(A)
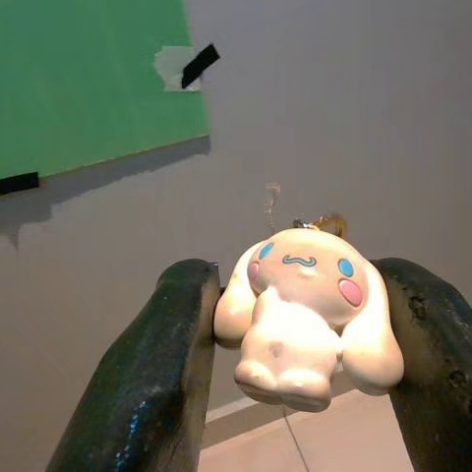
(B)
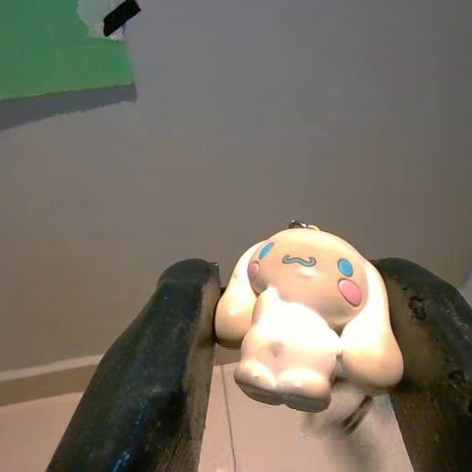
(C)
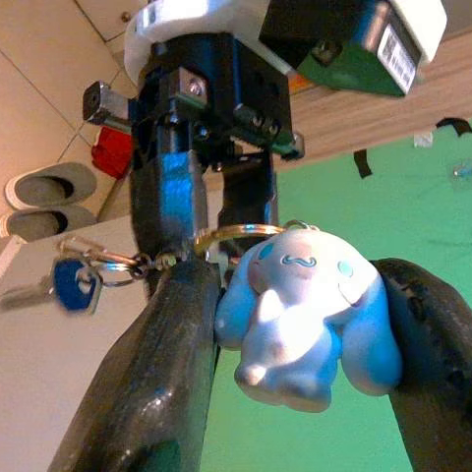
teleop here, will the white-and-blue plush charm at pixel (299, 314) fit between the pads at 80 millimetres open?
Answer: Yep
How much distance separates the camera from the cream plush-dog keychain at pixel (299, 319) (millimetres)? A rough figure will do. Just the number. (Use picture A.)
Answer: 76
